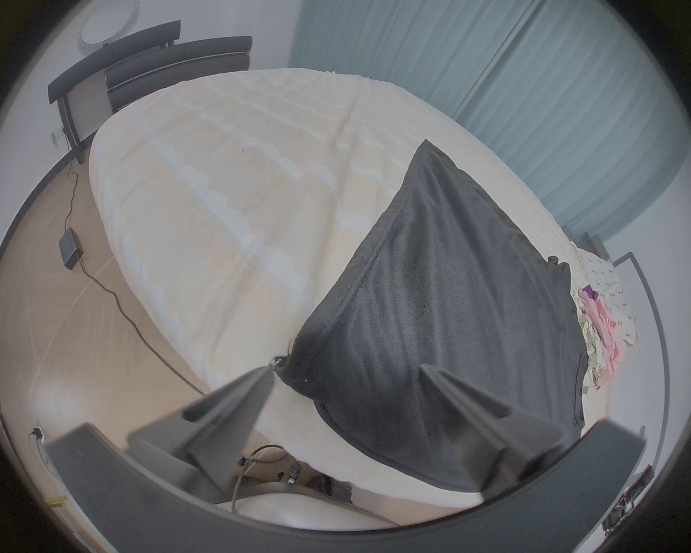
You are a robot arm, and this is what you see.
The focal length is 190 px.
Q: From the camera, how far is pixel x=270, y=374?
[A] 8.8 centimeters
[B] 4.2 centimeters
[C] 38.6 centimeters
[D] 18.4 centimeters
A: A
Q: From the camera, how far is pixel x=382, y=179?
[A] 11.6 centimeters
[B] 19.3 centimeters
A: B
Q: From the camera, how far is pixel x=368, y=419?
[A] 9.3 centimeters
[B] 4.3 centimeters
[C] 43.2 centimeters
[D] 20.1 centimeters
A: A
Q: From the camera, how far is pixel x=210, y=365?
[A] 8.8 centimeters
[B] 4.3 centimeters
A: A
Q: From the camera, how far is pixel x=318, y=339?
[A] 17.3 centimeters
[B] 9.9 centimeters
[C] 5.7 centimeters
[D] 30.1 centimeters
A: B
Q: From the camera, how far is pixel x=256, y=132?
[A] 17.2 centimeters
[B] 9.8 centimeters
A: A
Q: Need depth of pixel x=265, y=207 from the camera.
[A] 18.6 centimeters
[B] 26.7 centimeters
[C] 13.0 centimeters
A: C
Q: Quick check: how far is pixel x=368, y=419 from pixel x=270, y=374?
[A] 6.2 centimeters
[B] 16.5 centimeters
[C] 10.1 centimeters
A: A
